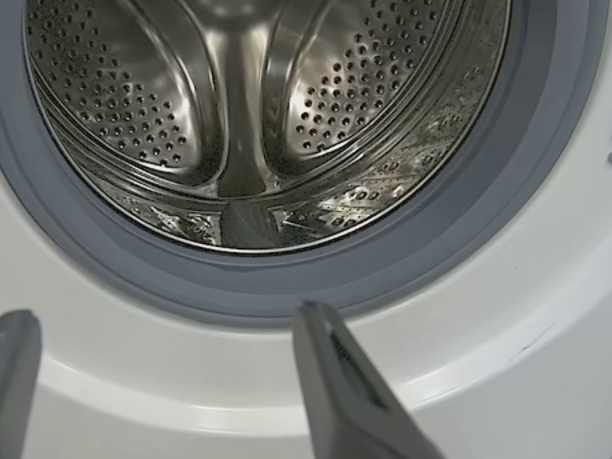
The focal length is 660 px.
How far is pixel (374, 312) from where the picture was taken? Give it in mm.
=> 432 millimeters
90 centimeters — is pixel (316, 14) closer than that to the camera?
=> yes
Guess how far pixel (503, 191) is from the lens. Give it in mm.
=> 395 millimeters
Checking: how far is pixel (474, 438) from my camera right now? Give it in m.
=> 0.476 meters
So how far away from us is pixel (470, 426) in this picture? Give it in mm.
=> 469 millimeters
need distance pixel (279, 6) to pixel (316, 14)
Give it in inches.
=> 1.4 inches
